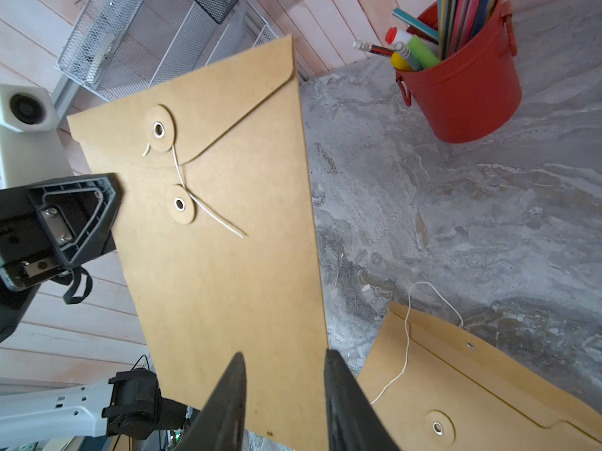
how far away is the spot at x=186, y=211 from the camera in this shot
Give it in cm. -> Somewhere near 15.6 cm.
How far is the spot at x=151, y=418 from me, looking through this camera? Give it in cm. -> Looks like 39.9 cm.
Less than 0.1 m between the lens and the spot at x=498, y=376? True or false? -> False
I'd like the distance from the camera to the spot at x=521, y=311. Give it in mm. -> Estimated at 228 mm.
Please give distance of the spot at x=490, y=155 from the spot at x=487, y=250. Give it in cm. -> It's about 10.6 cm.
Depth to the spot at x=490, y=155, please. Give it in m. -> That's 0.295 m.
